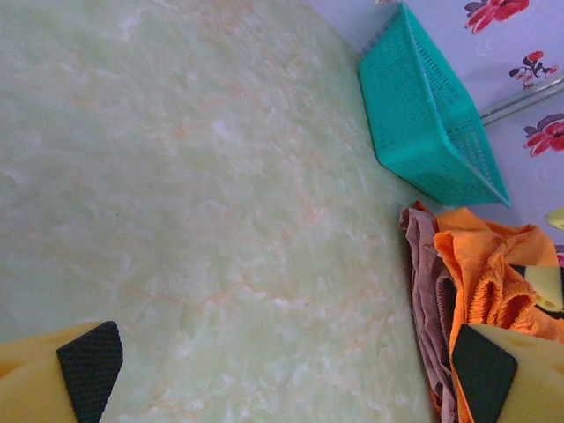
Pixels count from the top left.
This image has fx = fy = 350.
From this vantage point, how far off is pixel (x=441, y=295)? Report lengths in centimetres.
40.9
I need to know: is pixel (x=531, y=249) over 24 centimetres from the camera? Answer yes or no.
Yes.
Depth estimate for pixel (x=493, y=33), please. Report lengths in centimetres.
59.9
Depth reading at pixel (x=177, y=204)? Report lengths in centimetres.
23.2
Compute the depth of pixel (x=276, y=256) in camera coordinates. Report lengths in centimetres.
28.5
